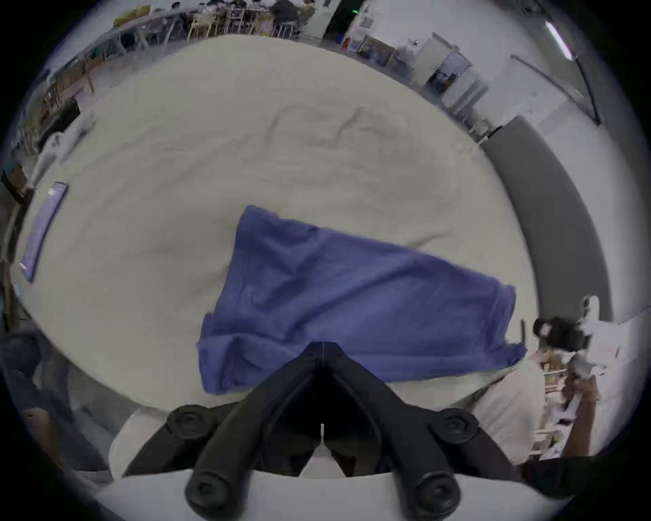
Can you tell how far the spot at pixel (428, 111) is from the camera?
A: 1.138 meters B: 0.681 meters
Answer:
B
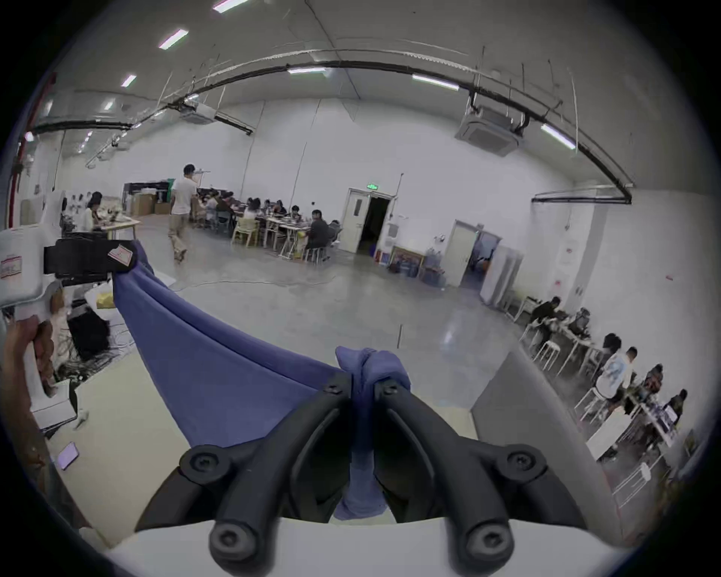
Can you tell how far the spot at pixel (435, 290) is from the camera?
A: 3.757 meters B: 8.851 meters C: 5.766 meters
Answer:
C
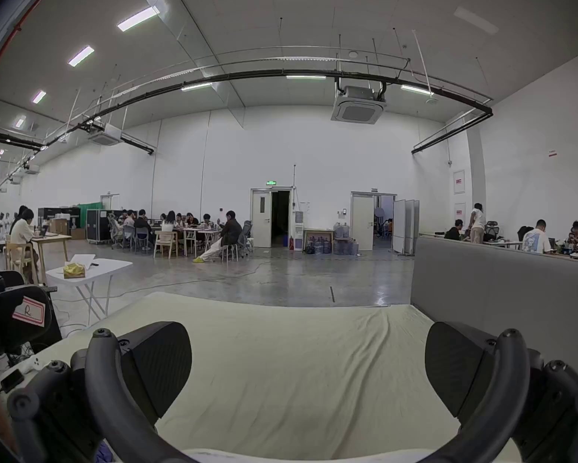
Can you tell how far the spot at pixel (210, 99) is from the camera?
A: 12.687 meters B: 6.417 meters
Answer:
B
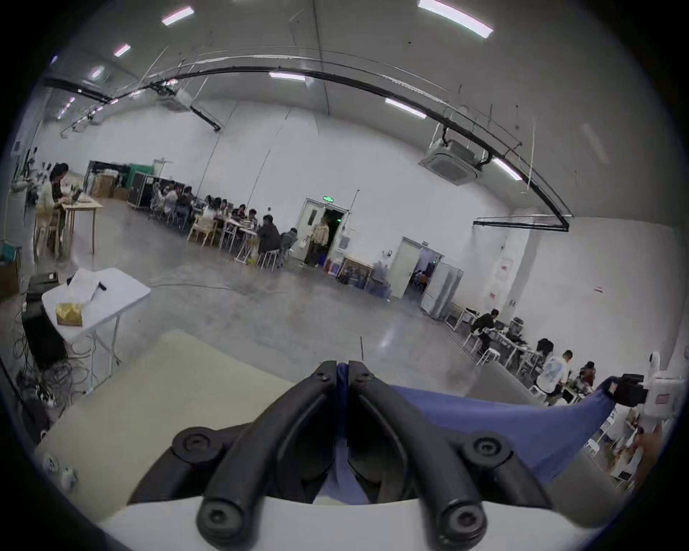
Can you tell how far the spot at pixel (395, 331) is from the camera?
A: 3.971 meters B: 1.898 meters C: 8.306 meters
Answer:
A
